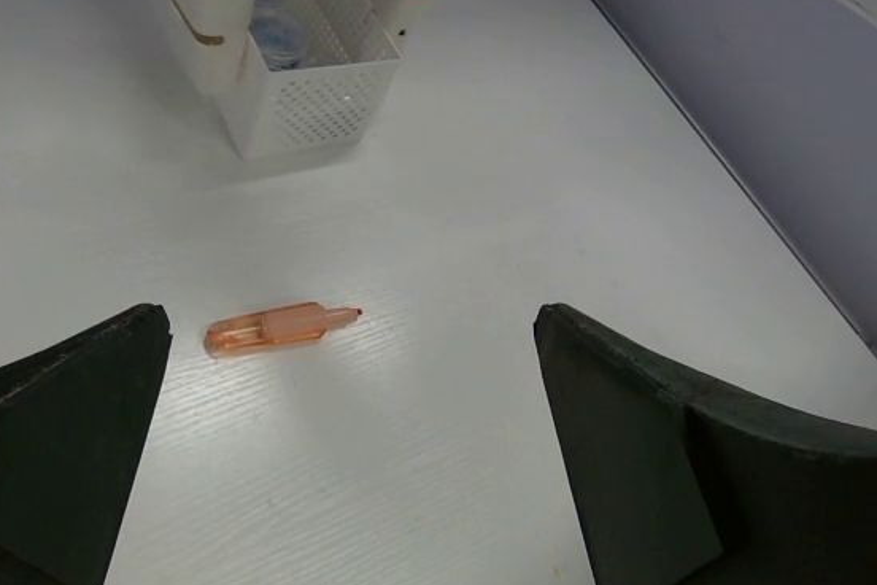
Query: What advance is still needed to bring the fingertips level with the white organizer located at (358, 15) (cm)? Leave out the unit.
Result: 40.2
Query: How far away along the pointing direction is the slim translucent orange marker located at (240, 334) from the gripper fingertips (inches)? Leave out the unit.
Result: 5.5
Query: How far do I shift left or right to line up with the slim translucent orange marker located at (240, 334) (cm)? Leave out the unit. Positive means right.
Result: -8.5
